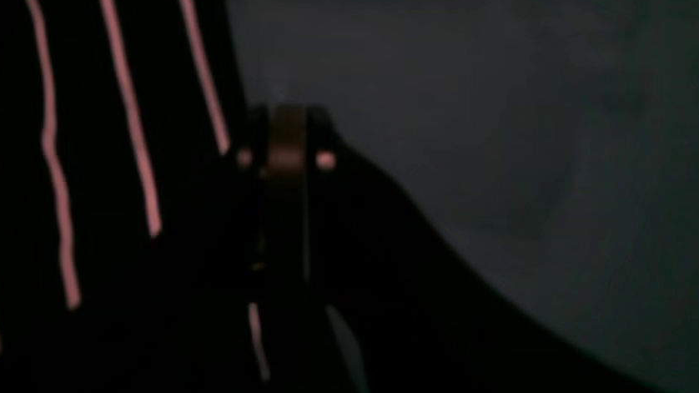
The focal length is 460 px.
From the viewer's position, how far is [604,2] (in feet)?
0.60

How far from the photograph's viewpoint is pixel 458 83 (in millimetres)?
186

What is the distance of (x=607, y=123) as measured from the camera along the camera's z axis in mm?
179

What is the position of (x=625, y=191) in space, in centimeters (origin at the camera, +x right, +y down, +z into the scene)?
(9.8, -0.2, 17.7)

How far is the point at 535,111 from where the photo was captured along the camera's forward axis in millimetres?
182

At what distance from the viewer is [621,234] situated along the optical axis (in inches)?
6.93

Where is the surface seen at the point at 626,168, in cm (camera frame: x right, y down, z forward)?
(10.0, -1.1, 17.7)

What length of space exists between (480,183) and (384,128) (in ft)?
0.14

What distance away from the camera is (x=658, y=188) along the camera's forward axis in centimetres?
17.6

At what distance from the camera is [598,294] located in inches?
6.90

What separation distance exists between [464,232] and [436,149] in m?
0.03

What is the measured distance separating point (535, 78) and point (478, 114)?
0.03 m

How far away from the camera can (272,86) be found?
0.639 feet

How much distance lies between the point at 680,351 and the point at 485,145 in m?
0.09

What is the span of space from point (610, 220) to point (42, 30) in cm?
26.7

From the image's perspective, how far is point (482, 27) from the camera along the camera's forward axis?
187mm

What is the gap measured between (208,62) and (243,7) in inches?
1.18

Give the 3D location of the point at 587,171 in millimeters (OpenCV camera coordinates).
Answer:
(87, -10, 179)
